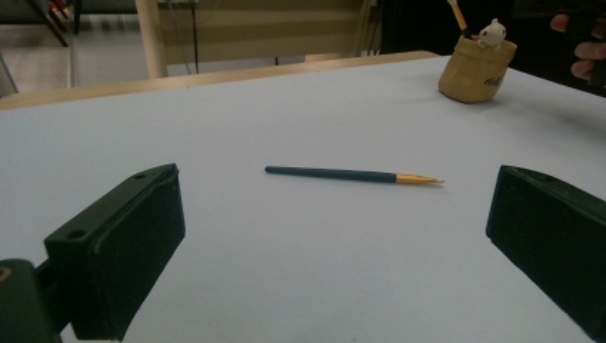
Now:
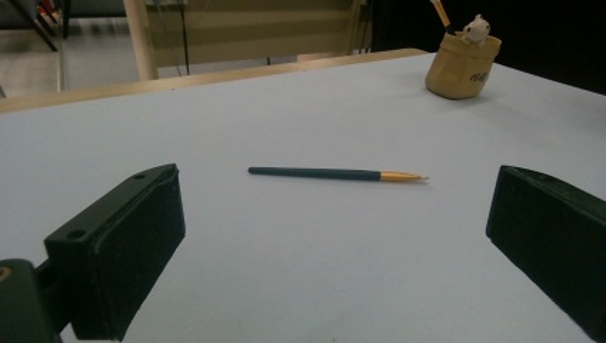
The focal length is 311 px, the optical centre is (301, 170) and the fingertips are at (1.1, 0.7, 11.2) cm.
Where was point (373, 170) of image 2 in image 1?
[388, 172]
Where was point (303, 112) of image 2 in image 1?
[316, 113]
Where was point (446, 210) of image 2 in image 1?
[461, 214]
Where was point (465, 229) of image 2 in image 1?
[473, 231]
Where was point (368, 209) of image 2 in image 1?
[383, 211]
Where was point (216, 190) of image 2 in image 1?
[226, 189]
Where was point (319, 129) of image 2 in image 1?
[332, 130]
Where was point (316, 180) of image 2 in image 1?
[330, 180]
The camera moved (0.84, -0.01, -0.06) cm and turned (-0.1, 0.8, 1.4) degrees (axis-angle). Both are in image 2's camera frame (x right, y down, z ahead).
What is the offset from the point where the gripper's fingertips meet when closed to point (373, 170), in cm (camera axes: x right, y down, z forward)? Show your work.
Match in image 1: (388, 172)
Lens distortion: small
Corrected for the turn = (388, 172) rotated by (0.1, -0.8, -1.4) degrees = (383, 169)
Disparity in x = 383 - 373 = 10 px
Pixels from centre = 383 - 301 = 82 px
Depth = (focal length × move right - pixels from centre × move ahead) / disparity = (311 × 0.84 - 82 × (-0.06)) / 10 = (261.24 - (-4.92)) / 10 = 266.16 / 10 = 26.6 cm
Right of the camera = (x - centre x) × depth / focal length = (373 - 301) × 26.6 / 311 = 6.2 cm
Down from the camera = (y - centre y) × depth / focal length = (170 - 170) × 26.6 / 311 = 0.0 cm
Offset = (right, down, depth) - fingertips = (6.2, 0.0, 26.6) - (1.1, 0.7, 11.2) = (5.1, -0.7, 15.4) cm
Between the fingers? no
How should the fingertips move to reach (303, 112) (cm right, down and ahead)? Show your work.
Match in image 1: (316, 113)
Lens distortion: small
Corrected for the turn = (316, 113) rotated by (0.1, -0.8, -1.4) degrees = (310, 112)
Disparity in x = 310 - 303 = 7 px, too small to triangulate
Estimated depth ≈ 35.9 cm
Right of the camera = (x - centre x) × depth / focal length = (303 - 301) × 35.9 / 311 = 0.2 cm
Down from the camera = (y - centre y) × depth / focal length = (112 - 170) × 35.9 / 311 = -6.7 cm
Offset = (right, down, depth) - fingertips = (0.2, -6.7, 35.9) - (1.1, 0.7, 11.2) = (-0.9, -7.4, 24.7) cm
Between the fingers? no
